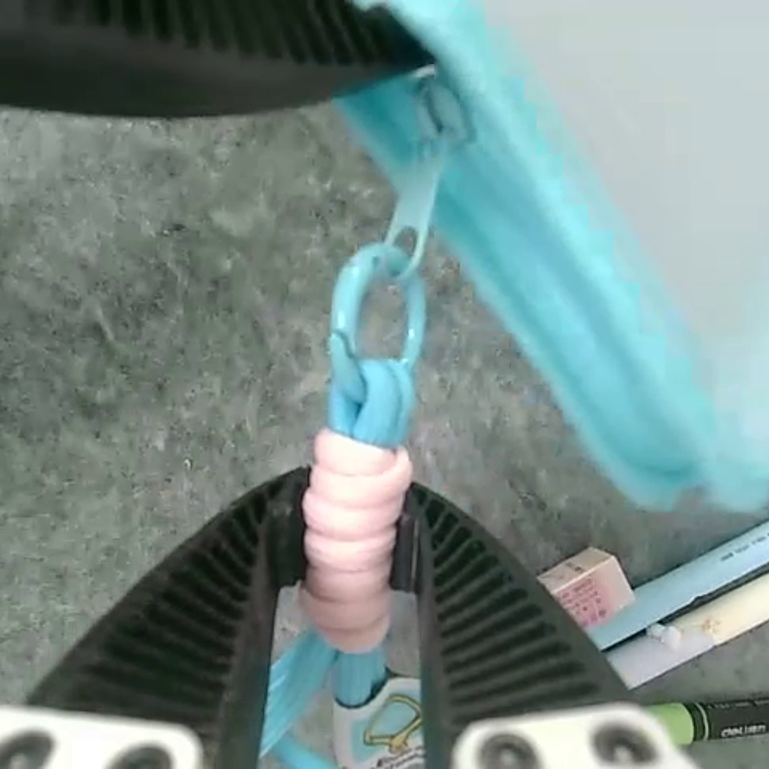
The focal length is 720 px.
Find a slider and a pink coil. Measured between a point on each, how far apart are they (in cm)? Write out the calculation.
Slider: at (425, 122), depth ≈ 12.4 cm
Pink coil: at (350, 537), depth ≈ 11.9 cm
Difference across the image ≈ 7.1 cm
Depth difference = 12.4 − 11.9 = 0.5 cm
Total distance = √(difference across the image² + depth difference²) = √(7.1² + 0.5²) = 7.1 cm
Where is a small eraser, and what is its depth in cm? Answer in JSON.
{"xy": [583, 585], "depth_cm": 20.9}
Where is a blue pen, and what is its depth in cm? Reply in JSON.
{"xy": [745, 555], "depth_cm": 23.2}
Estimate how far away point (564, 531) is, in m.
0.223
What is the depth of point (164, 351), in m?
0.201
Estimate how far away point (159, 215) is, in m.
0.201
